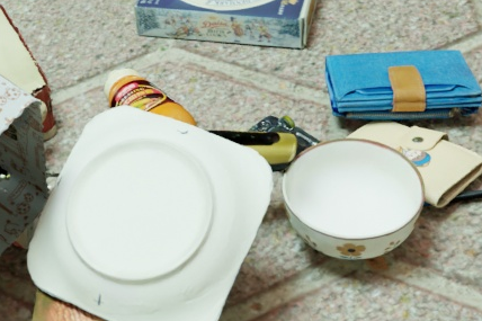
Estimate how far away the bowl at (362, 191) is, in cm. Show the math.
Opposite edges: (283, 198), (425, 199)
Real size: about 11.8 cm
Apparent size = sqrt((425 - 283)^2 + (199 - 198)^2) = 142 px
Focal length: about 1030 px
Distance from the camera = focal length * real size / apparent size = 1030 * 11.8 / 142 = 85.6 cm
